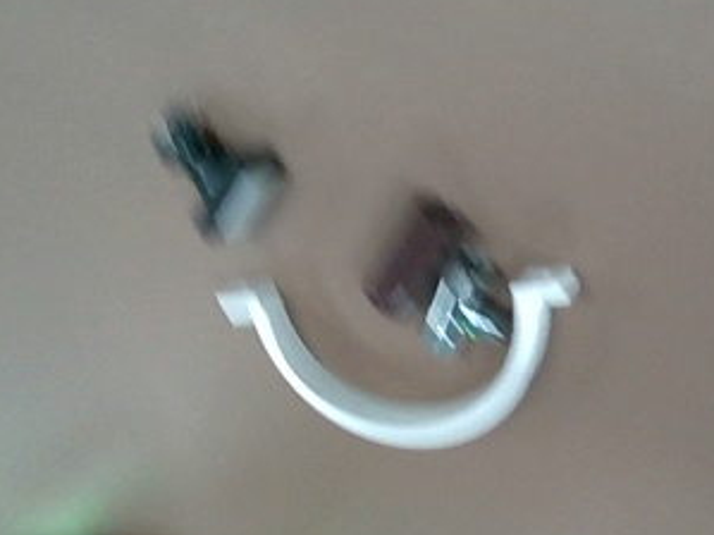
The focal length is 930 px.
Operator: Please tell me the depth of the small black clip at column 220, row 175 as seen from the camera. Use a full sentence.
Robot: From where the picture was taken, the small black clip at column 220, row 175 is about 0.497 m away.
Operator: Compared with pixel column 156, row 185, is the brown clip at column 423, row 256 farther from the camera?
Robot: No.
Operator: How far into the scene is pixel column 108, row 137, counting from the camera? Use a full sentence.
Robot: Along the camera's viewing axis, pixel column 108, row 137 is 0.545 m out.
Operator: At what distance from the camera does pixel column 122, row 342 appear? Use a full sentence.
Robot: From the lens, pixel column 122, row 342 is about 0.603 m away.
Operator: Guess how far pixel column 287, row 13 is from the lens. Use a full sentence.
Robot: Seen from the camera, pixel column 287, row 13 lies at a depth of 0.473 m.
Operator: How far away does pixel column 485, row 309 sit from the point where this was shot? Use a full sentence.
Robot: The distance from the camera to pixel column 485, row 309 is 0.476 m.
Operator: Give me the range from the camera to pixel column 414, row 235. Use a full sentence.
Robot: Pixel column 414, row 235 sits 0.467 m from the camera.
